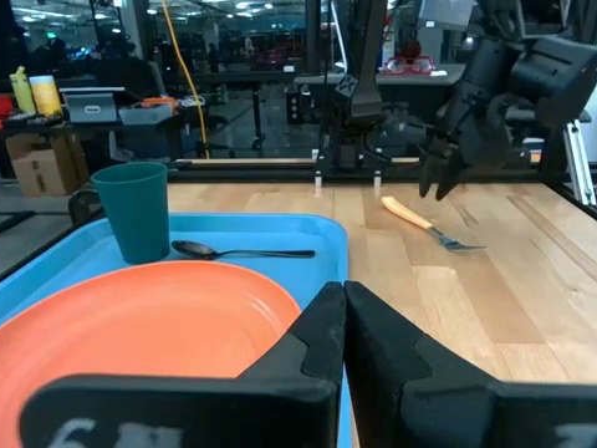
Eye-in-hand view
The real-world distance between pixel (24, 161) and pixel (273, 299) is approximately 3133 millimeters.
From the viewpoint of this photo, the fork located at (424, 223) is 569 millimeters away.
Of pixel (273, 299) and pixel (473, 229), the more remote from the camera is pixel (473, 229).
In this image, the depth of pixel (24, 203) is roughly 2927 millimeters.
